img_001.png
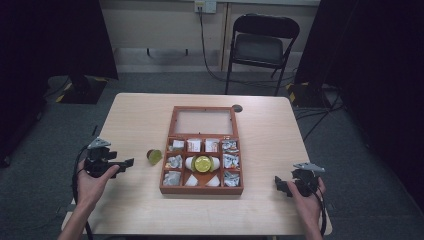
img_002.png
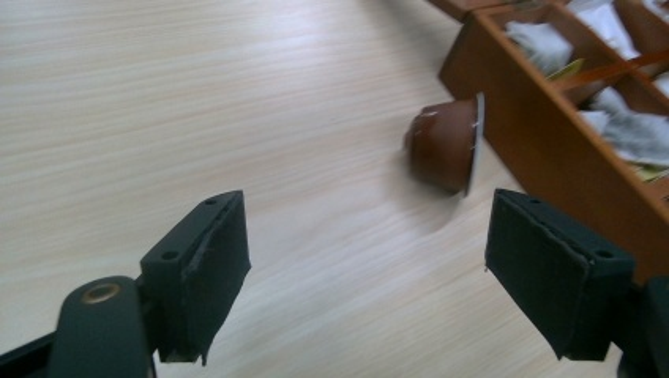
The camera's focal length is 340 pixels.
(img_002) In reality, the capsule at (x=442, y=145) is 0.04 m wide.
